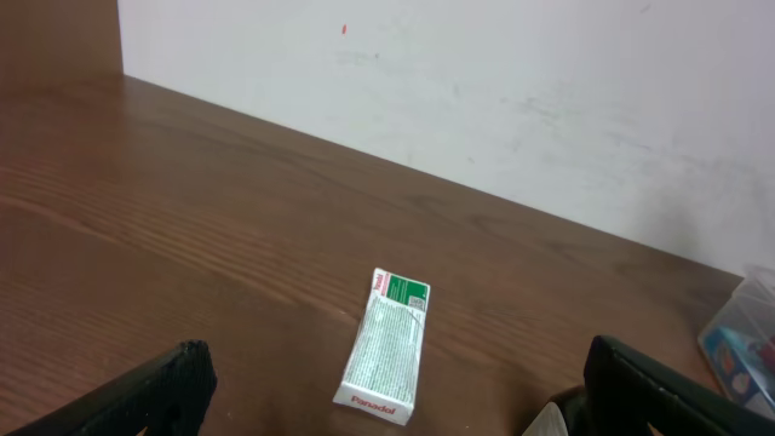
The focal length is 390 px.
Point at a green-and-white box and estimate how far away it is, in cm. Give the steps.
Position in the image: (378, 388)
Endpoints: (357, 336), (419, 355)
Size in pixels = sqrt((419 - 357)**2 + (355 - 336)**2) = 65 px
Real size ~ 4.5 cm
Distance from the camera = focal length * real size / size in pixels = 390 * 4.5 / 65 = 27.0 cm
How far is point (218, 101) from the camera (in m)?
0.636
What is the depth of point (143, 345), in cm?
26.2
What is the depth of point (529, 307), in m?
0.406
